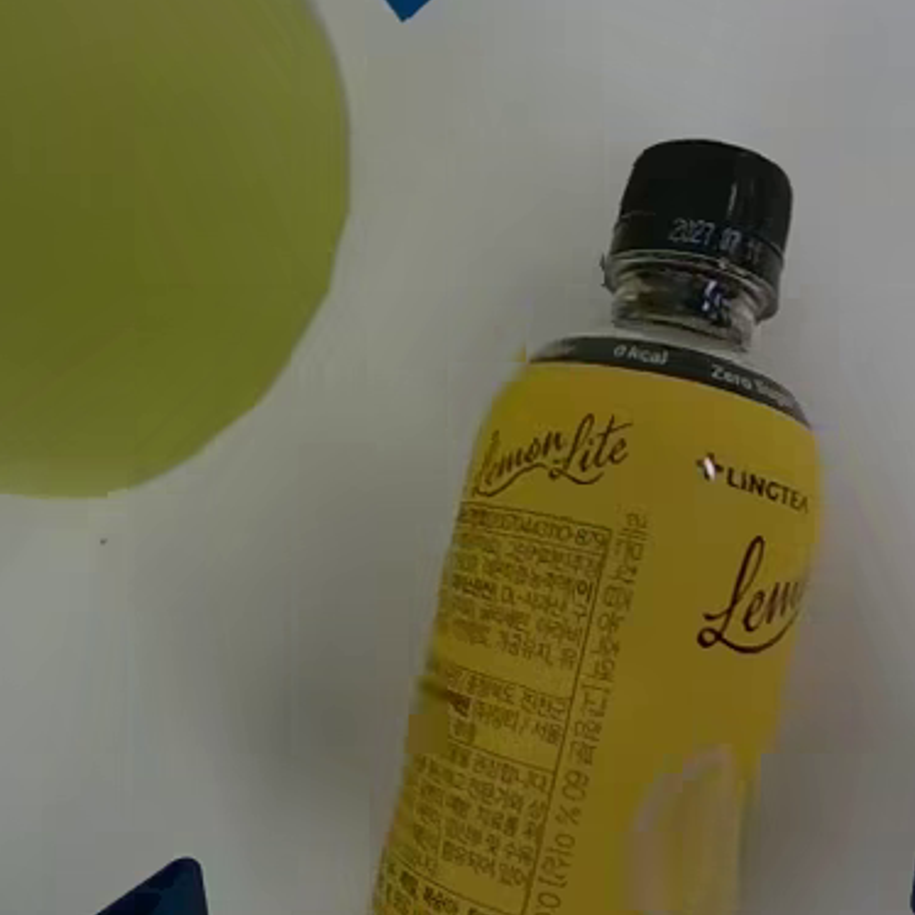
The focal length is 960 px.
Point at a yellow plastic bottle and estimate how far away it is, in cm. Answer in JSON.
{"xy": [593, 840], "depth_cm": 14.4}
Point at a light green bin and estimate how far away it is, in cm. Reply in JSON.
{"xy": [125, 157], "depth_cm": 16.1}
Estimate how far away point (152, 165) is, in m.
0.167
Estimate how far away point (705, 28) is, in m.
0.209
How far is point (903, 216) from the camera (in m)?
0.195
